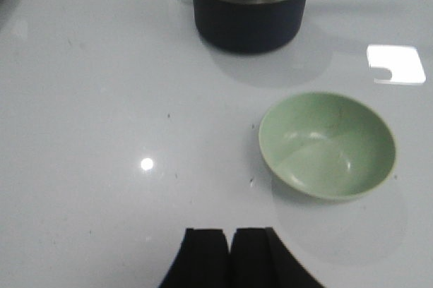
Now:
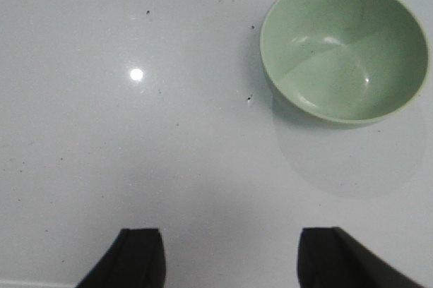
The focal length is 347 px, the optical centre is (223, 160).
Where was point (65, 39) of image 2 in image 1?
[101, 136]
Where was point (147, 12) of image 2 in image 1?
[168, 116]
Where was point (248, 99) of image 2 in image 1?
[251, 181]
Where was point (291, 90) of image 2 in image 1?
[286, 174]
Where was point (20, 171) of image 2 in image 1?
[53, 244]
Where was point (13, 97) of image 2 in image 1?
[54, 181]
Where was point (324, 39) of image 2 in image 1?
[311, 135]
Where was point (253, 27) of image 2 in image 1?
[253, 126]
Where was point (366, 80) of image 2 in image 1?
[349, 165]
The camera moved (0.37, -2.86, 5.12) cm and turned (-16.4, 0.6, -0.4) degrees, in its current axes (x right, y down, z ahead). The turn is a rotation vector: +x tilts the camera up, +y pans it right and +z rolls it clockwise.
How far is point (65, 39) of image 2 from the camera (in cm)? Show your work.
Match in image 1: (101, 136)
Lens distortion: small
Without the rotation = (101, 136) rotated by (16.4, -0.6, 0.4) degrees = (89, 30)
Parallax in x = 89 - 65 = 24 px
Pixels from centre = 89 - 223 = -134 px
Depth = (focal length · move right - pixels from centre · move ahead) / parallax = (347 · 0.37 - (-134) · 5.12) / 24 = (128.39 - (-686.08)) / 24 = 814.47 / 24 = 33.9 cm
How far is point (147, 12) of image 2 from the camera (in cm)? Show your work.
Match in image 1: (168, 116)
Lens distortion: small
Without the rotation = (168, 116) rotated by (16.4, -0.6, 0.4) degrees = (160, 8)
Parallax in x = 160 - 147 = 13 px
Pixels from centre = 160 - 223 = -63 px
Depth = (focal length · move right - pixels from centre · move ahead) / parallax = (347 · 0.37 - (-63) · 5.12) / 13 = (128.39 - (-322.56)) / 13 = 450.95 / 13 = 34.7 cm
